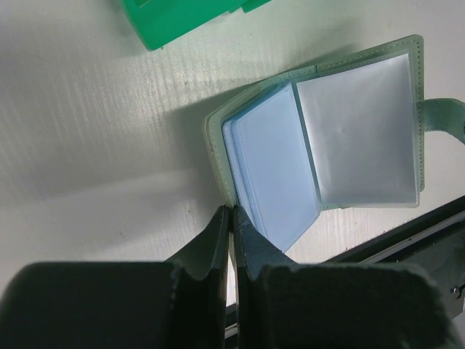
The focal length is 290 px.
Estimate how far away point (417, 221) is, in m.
0.275
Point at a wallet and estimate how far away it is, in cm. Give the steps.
Position in the image: (325, 136)
Opposite edges: (314, 65), (361, 207)
Size in the image = √((361 − 314)² + (207 − 65)²) = 150 px
True size ≈ 9.4 cm
Depth = focal length × true size / size in the image = 290 × 9.4 / 150 = 18.2 cm
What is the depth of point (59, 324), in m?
0.030
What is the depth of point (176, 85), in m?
0.153
